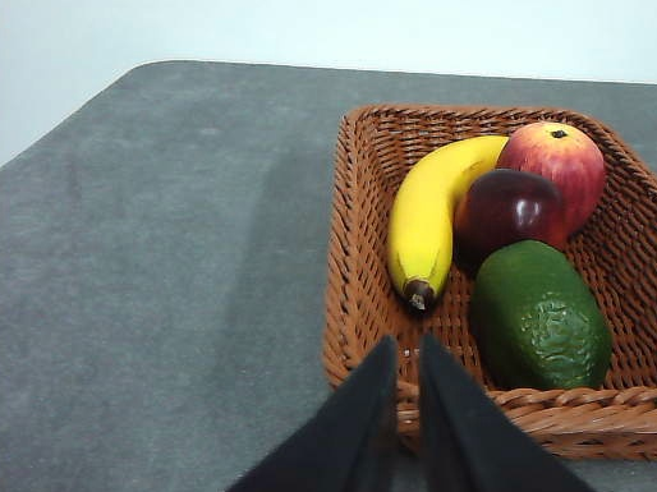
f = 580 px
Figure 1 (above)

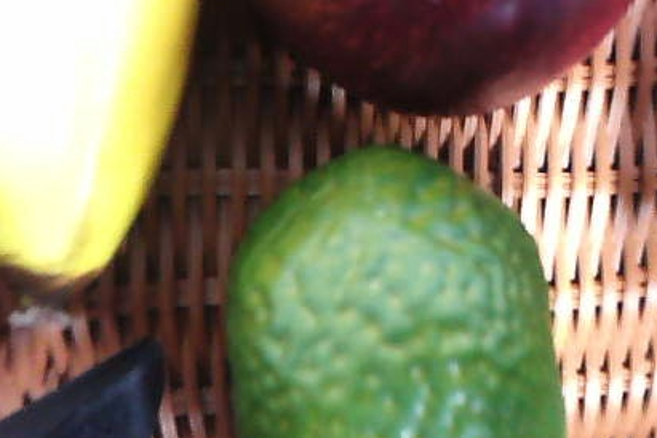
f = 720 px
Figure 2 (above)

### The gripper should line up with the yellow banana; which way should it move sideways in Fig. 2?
Left.

